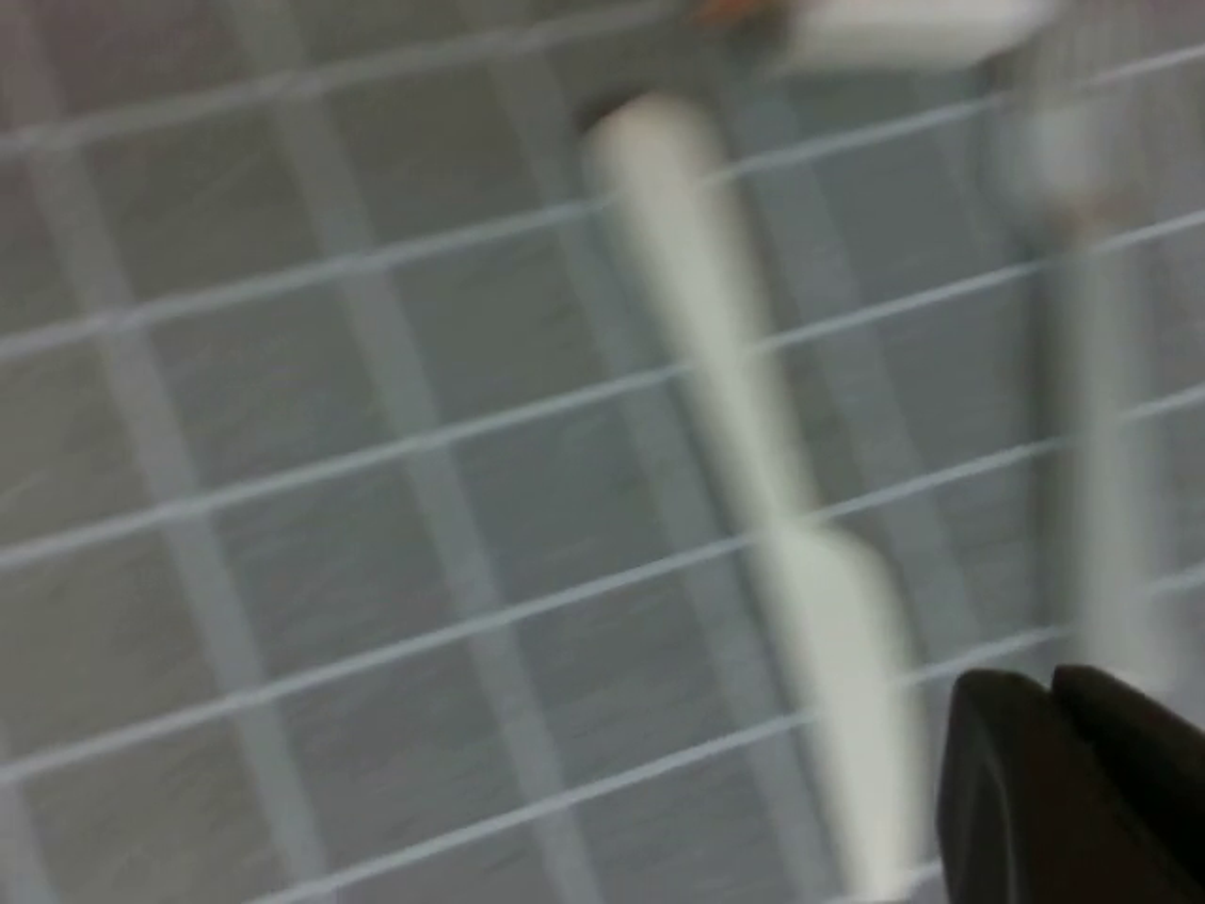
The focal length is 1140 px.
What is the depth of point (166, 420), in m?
0.23
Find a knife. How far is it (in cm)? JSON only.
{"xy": [754, 471], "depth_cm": 25.5}
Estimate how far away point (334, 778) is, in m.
0.23
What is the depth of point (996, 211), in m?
0.28
